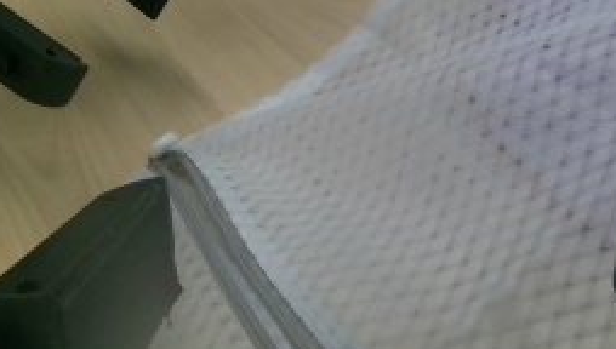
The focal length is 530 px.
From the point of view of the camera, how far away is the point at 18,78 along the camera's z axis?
18.6 centimetres

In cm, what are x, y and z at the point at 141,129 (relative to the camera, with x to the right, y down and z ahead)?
(-7.4, -2.0, 24.3)

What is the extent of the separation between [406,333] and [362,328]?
12mm

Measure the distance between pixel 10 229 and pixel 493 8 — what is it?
21.1cm

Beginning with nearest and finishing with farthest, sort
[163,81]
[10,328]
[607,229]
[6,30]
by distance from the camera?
[10,328] → [607,229] → [6,30] → [163,81]

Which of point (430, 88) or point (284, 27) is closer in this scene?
point (430, 88)

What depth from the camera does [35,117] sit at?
26.3 centimetres

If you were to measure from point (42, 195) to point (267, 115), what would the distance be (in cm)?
10.0

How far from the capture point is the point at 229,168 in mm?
206

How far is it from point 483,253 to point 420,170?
0.128 feet

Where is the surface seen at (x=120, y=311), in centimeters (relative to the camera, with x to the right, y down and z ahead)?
(-2.6, 1.9, 7.5)

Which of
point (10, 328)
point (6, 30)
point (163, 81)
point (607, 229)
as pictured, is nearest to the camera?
point (10, 328)

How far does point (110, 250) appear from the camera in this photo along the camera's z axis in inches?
2.87

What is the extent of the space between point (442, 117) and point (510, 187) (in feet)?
0.125

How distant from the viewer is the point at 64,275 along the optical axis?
0.214 feet

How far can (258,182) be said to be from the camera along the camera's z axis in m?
0.200

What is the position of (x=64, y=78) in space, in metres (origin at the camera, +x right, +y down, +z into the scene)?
(-0.085, -0.034, 0.190)

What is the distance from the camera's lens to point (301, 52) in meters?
0.258

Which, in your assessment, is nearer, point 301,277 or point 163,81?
point 301,277

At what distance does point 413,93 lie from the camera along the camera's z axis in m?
0.200

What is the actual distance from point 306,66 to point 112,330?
19.3cm

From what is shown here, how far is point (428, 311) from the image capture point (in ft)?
0.484

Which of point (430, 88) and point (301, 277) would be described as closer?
point (301, 277)
